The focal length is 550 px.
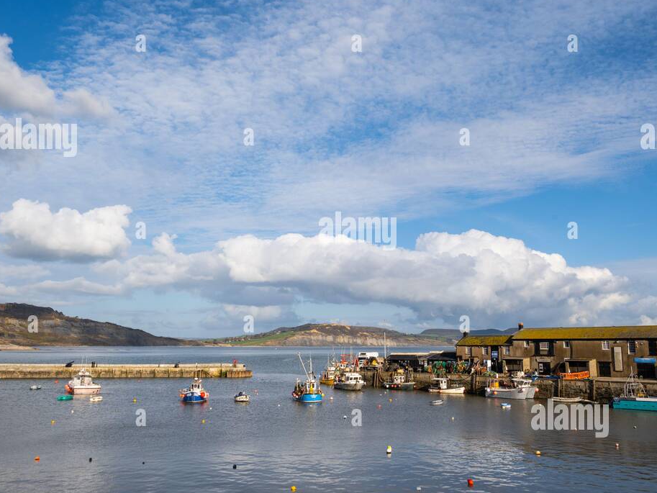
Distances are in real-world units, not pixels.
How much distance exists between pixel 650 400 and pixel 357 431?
40045 millimetres

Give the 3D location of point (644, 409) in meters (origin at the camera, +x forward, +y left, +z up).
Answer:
(69.96, -41.96, -21.59)

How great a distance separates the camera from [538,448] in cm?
5042

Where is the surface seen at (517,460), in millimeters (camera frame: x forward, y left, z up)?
(45644, -16194, -18270)

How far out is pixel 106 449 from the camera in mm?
51641

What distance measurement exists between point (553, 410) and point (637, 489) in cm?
4090

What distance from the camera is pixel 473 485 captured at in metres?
37.7

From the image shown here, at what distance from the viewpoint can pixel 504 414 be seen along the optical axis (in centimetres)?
7302

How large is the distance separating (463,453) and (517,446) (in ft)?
21.6

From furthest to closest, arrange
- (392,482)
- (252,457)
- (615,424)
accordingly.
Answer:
(615,424), (252,457), (392,482)

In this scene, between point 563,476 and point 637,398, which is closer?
point 563,476

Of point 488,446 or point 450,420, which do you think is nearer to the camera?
point 488,446

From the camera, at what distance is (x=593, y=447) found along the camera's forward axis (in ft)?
163

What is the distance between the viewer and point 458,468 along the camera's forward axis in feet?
142

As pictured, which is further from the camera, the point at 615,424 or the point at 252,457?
the point at 615,424

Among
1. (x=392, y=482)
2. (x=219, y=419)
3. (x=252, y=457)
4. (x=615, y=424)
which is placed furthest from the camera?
(x=219, y=419)

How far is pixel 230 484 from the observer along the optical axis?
127 ft

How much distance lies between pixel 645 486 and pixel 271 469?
27.4 m

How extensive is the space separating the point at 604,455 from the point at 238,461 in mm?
31594

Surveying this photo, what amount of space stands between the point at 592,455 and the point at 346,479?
2263cm

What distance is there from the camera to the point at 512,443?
53.1 meters

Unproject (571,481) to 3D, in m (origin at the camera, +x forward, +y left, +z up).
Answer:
(38.16, -17.57, -16.94)

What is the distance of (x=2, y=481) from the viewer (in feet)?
131
